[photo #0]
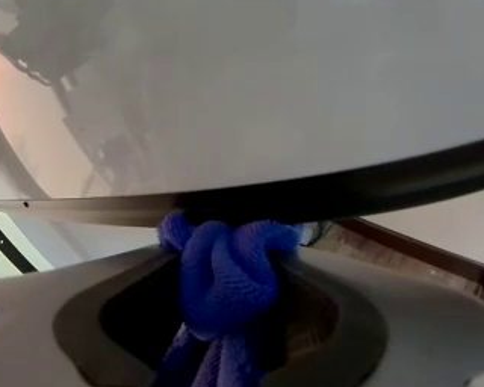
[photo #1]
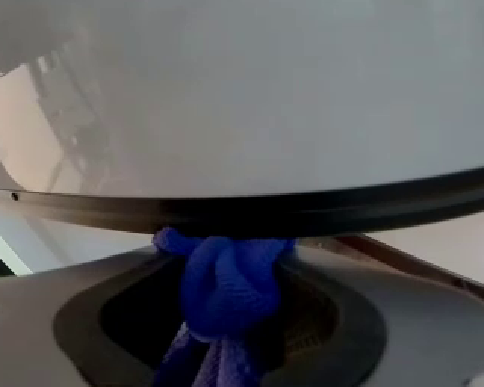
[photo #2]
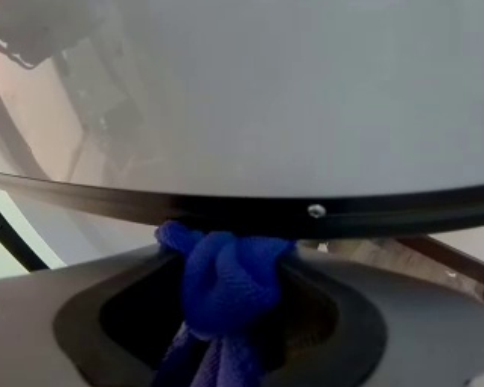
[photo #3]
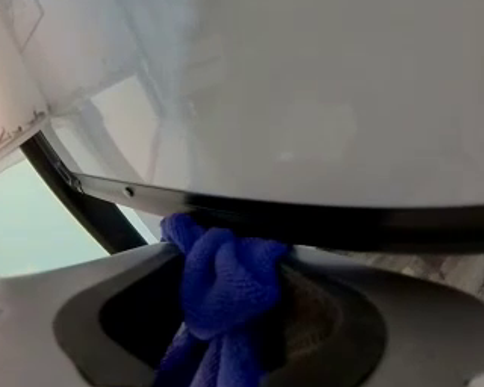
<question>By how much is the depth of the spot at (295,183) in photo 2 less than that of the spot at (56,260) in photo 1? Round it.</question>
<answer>21 inches.</answer>
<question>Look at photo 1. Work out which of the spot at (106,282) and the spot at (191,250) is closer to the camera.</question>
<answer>The spot at (106,282).</answer>
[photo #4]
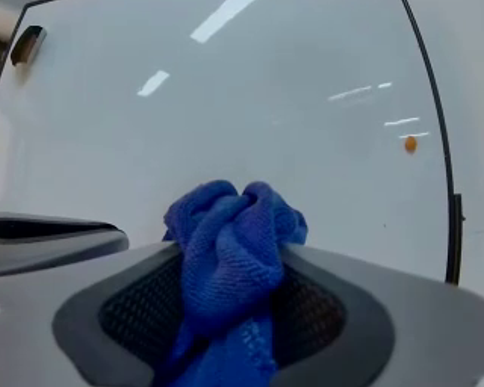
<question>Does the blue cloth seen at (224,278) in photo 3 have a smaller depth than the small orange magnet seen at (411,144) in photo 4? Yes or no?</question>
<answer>Yes.</answer>
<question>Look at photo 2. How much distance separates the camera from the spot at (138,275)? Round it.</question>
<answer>3 inches.</answer>
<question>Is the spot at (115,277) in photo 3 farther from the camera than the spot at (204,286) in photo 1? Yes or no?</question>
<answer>No.</answer>
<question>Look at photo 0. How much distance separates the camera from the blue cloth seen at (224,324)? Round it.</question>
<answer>4 inches.</answer>
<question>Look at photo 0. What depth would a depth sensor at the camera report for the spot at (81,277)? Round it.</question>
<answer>3 inches.</answer>
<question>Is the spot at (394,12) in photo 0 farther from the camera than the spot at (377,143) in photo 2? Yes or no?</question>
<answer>No.</answer>
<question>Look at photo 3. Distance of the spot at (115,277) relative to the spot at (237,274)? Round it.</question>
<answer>2 inches.</answer>
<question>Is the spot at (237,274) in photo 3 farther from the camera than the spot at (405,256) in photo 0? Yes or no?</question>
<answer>No.</answer>
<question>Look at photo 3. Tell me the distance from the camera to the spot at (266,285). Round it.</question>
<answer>4 inches.</answer>
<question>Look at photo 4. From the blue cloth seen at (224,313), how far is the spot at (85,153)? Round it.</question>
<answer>19 inches.</answer>
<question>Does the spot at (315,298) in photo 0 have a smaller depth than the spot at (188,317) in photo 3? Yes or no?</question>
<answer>Yes.</answer>
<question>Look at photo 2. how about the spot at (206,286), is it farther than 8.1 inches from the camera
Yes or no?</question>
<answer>No.</answer>
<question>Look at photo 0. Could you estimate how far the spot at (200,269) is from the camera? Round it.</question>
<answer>4 inches.</answer>
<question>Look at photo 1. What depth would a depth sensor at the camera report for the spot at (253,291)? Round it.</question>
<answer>4 inches.</answer>
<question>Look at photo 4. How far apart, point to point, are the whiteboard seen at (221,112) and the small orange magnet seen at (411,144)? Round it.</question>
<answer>17 inches.</answer>
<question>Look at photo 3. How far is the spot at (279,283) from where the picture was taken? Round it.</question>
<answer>4 inches.</answer>
